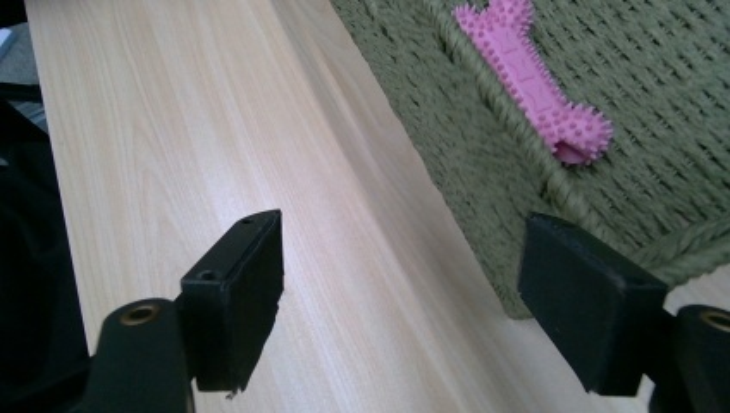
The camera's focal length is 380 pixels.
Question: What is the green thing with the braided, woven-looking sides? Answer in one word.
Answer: Basket

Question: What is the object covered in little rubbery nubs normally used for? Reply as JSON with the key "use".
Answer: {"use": "for a dog to chew and play with"}

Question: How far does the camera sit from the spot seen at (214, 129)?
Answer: 26.8 cm

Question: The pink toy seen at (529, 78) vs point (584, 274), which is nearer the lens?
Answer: point (584, 274)

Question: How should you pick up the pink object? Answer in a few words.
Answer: Grip it across its narrow middle.

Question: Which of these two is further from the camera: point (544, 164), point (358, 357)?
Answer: point (358, 357)

